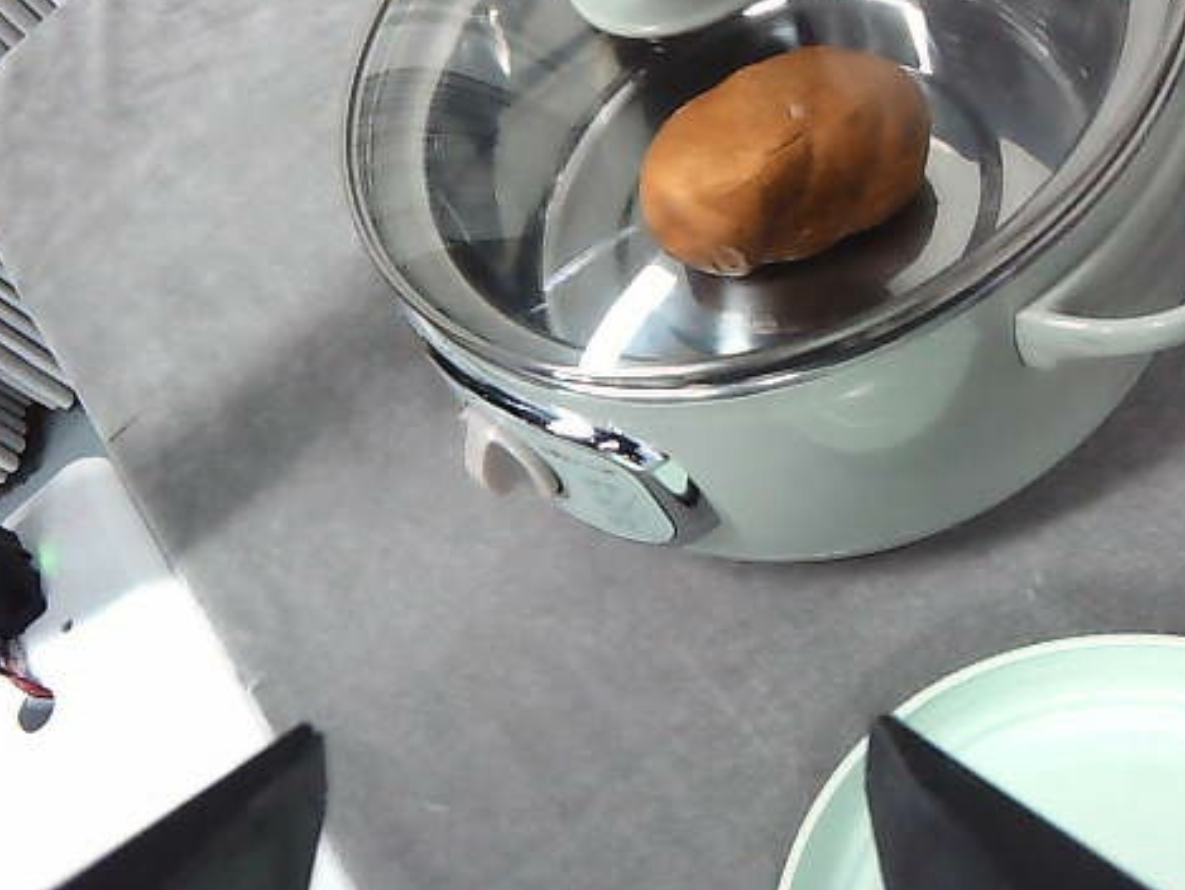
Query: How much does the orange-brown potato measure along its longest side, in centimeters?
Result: ~9.3 cm
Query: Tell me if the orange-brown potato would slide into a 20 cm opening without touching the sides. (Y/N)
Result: Y
